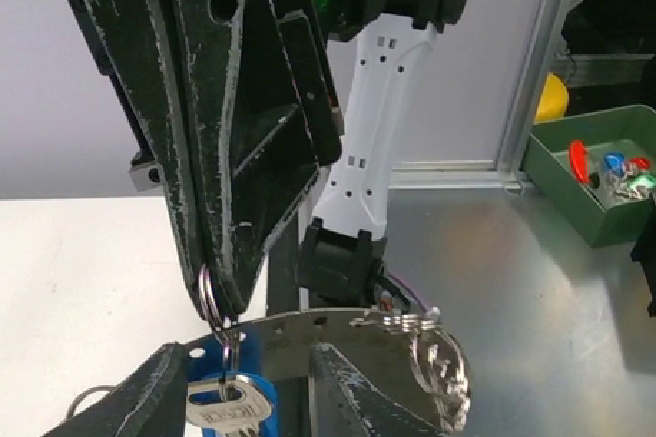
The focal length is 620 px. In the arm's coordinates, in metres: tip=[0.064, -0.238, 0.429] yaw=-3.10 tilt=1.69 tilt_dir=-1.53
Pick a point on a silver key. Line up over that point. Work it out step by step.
Silver key: at (234, 417)
Spot straight below the gripper: (254, 408)
Error right in the picture ≈ -0.005 m
Error up in the picture ≈ 0.001 m
Picture right, in the arm's axes = (cos(yaw), sin(yaw)) = (cos(-3.10), sin(-3.10)) = (-0.999, -0.042)
Picture up, in the arm's axes = (-sin(yaw), cos(yaw)) = (0.042, -0.999)
Move = error right × picture right + error up × picture up = -0.005 × (-0.999, -0.042) + 0.001 × (0.042, -0.999) = (0.005, -0.001) m
Goal = tip + move = (0.064, -0.238) + (0.005, -0.001) = (0.069, -0.239) m
Distance to move = √(0.005² + (-0.001)²) = 0.005 m
Already lined up (within 0.02 m)? 0.005 < 0.02, so yes
